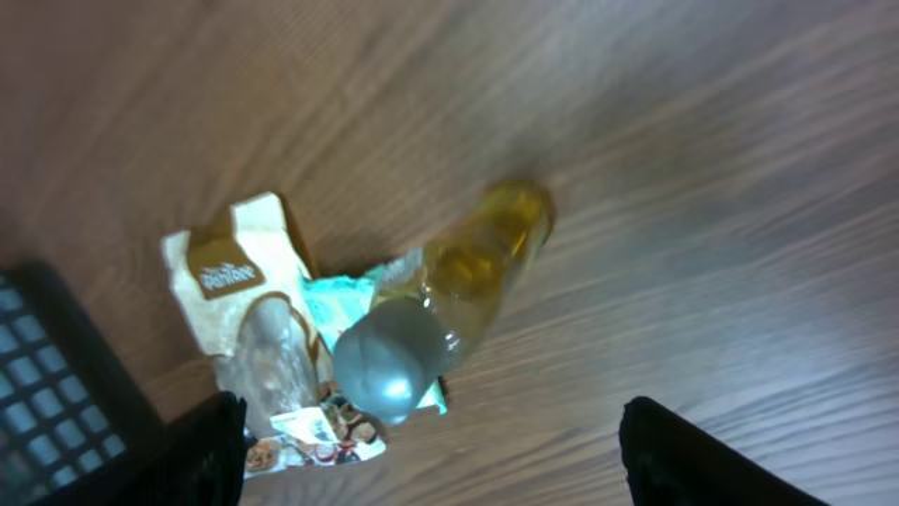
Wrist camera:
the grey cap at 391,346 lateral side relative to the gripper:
left
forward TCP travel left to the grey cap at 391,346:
3.3 cm
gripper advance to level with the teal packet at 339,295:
18.7 cm
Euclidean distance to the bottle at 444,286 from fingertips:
6.0 cm
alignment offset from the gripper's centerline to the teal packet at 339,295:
left: 7.1 cm, down: 8.0 cm
